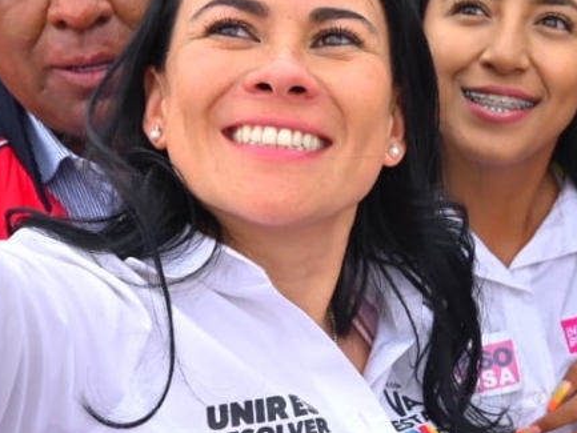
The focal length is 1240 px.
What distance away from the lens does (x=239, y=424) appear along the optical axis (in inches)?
65.3

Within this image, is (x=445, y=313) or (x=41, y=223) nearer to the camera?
(x=41, y=223)

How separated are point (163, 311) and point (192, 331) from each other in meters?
0.05

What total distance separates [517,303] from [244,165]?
0.97 metres

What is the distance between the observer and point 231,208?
1733 mm

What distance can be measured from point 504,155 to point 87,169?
0.81 m

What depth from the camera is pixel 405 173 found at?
2.14 metres

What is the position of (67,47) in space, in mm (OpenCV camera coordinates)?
(-422, -328, 2468)

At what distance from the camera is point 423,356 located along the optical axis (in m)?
2.05

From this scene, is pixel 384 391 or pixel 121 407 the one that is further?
pixel 384 391

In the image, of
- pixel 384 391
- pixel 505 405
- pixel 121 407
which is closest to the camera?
pixel 121 407

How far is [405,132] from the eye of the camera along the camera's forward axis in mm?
2038

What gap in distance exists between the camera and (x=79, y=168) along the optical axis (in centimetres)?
247

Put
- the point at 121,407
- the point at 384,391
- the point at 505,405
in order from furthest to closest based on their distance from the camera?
the point at 505,405, the point at 384,391, the point at 121,407

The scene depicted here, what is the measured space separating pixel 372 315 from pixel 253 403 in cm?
43

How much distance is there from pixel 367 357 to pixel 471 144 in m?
0.66

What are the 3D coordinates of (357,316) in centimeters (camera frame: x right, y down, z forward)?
(11, 16, 204)

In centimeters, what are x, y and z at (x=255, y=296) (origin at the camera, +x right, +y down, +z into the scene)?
(-4, 11, 175)

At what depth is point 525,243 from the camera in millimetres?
2613

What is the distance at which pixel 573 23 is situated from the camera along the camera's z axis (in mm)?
2528

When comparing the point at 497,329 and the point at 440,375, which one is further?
the point at 497,329

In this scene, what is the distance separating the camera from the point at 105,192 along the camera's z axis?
239 cm

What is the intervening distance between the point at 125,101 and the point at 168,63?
0.12m
